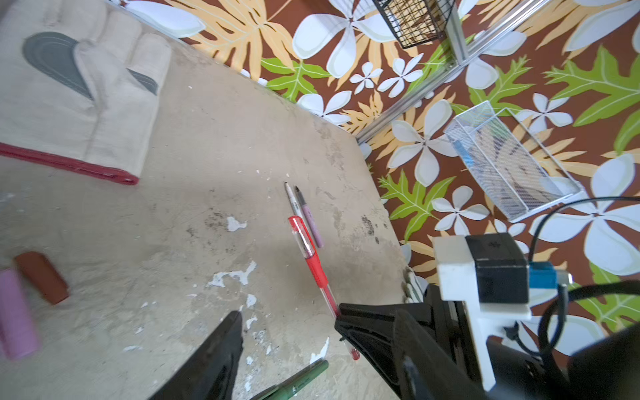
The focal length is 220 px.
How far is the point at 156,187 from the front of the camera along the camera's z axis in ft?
0.859

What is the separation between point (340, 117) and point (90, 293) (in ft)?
2.374

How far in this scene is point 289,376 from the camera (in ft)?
0.916

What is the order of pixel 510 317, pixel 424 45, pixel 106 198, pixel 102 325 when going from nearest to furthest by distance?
1. pixel 510 317
2. pixel 102 325
3. pixel 106 198
4. pixel 424 45

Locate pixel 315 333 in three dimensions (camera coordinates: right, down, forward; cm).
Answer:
(-0.4, 19.0, 33.5)

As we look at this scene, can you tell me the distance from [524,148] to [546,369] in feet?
1.972

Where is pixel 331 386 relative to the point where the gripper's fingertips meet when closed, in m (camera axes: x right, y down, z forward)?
(0.018, 0.198, 0.221)

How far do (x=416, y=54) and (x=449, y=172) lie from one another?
0.338m

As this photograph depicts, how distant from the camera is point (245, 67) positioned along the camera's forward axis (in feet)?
1.693

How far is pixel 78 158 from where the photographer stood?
8.41 inches

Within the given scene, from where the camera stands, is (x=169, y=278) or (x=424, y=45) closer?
(x=169, y=278)

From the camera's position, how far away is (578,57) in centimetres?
53.3

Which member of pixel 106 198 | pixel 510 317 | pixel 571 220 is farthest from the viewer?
pixel 571 220

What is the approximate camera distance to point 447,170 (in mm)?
697

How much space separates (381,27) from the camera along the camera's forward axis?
534mm

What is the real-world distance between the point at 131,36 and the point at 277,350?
0.443m

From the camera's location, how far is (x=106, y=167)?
0.224m

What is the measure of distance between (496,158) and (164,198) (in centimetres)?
76.4

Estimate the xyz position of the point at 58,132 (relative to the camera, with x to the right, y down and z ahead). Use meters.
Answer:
(-0.246, -0.058, 0.211)

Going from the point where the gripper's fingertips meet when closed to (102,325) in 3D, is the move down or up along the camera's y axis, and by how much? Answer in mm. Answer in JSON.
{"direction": "down", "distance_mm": 49}

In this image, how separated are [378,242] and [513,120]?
47.4 centimetres

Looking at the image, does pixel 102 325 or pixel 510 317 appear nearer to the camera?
pixel 510 317

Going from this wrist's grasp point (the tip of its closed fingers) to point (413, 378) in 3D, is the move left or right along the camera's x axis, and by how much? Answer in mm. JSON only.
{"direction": "right", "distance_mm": 34}

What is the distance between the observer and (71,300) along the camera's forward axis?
17.9 centimetres

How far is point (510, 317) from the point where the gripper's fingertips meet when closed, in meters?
0.116

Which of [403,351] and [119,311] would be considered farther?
[119,311]

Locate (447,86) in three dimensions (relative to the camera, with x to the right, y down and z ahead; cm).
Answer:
(41.6, -33.6, 72.4)
